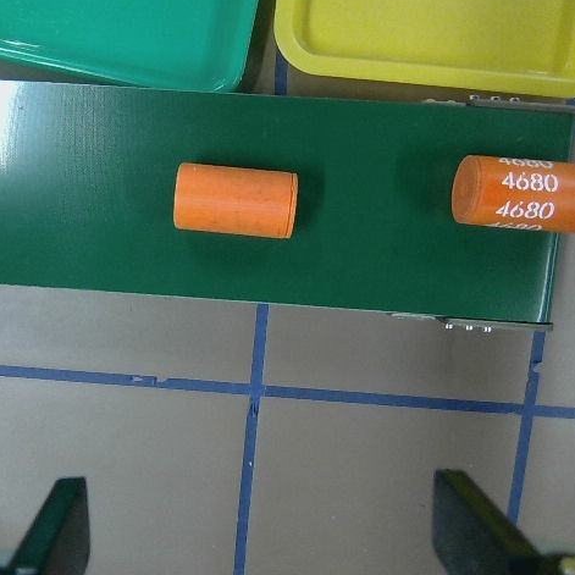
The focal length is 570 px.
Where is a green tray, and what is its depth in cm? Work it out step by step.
Pixel: (56, 187)
Opposite edges: (184, 296), (198, 93)
Apparent size = √((198 - 184)² + (296 - 93)²) = 203 px
Real size ≈ 14.6 cm
Distance from the camera = focal length · real size / apparent size = 570 · 14.6 / 203 = 41.0 cm
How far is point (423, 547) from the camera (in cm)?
51.3
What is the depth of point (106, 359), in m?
0.502
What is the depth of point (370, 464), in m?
0.505
